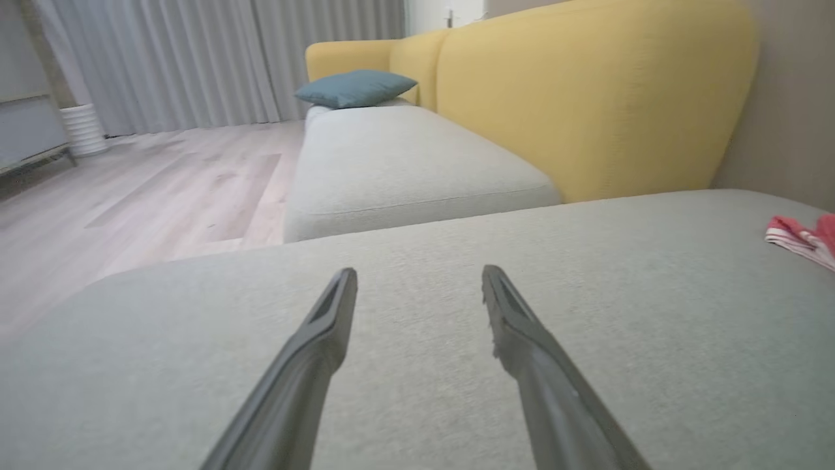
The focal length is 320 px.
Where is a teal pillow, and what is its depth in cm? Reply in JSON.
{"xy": [355, 89], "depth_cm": 149.9}
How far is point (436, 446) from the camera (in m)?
0.176
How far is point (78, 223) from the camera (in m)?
1.319
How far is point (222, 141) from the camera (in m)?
2.579
